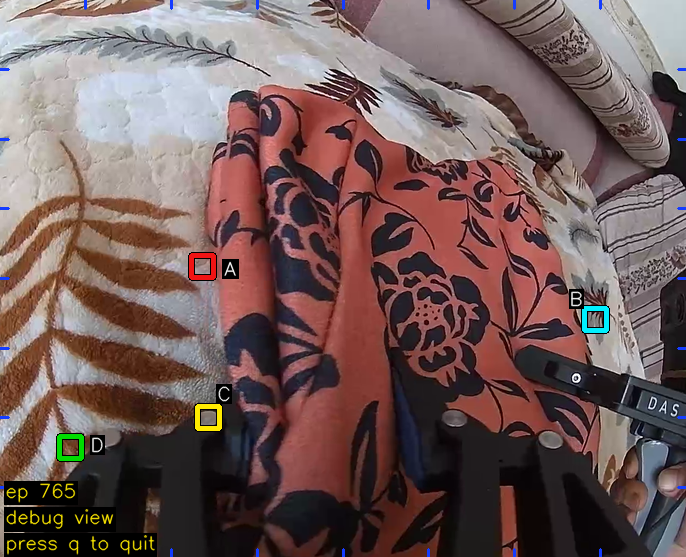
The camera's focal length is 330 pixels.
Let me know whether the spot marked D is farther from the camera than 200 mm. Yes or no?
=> no
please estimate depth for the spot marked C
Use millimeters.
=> 75
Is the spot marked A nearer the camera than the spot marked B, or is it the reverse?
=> spot marked A
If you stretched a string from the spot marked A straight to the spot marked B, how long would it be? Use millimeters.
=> 502
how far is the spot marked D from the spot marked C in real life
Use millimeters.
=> 54
